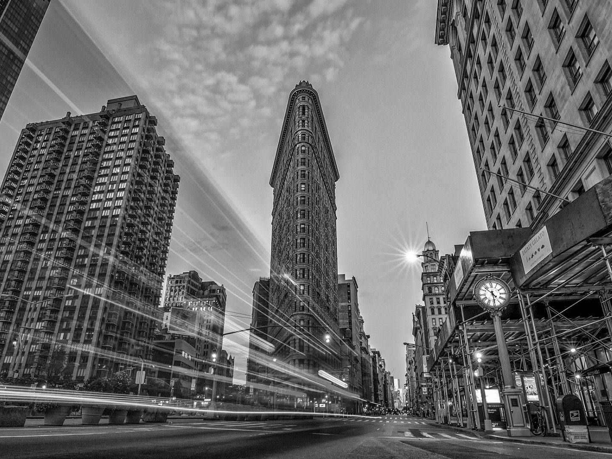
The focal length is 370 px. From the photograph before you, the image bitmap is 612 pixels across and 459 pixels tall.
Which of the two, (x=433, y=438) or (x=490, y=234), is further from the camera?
(x=490, y=234)

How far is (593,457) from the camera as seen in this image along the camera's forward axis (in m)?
7.89

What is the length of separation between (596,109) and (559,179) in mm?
4793

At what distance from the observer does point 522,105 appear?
2966 cm

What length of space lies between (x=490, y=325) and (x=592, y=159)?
36.7 feet

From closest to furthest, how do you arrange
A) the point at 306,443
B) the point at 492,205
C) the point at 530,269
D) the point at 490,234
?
the point at 306,443 → the point at 530,269 → the point at 490,234 → the point at 492,205

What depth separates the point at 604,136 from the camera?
813 inches

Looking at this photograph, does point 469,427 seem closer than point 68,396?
No

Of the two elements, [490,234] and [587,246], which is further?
[490,234]

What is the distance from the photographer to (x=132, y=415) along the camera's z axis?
1982 cm

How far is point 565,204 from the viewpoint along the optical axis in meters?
24.8

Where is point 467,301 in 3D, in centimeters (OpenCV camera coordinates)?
(1057, 480, 2541)

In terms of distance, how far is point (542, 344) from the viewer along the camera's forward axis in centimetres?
2604

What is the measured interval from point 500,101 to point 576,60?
37.0 ft

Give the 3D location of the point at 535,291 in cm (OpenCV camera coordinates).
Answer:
(1028, 281, 1753)

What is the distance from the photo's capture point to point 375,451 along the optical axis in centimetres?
861

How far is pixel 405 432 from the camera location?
19.6 metres

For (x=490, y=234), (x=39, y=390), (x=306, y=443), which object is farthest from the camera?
(x=39, y=390)

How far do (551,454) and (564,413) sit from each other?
16.4ft

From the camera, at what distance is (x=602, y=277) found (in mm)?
16380

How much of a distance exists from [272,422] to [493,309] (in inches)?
902

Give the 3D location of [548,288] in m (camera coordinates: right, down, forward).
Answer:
(10.68, 2.62, 17.30)

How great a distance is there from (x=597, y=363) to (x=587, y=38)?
20209 mm
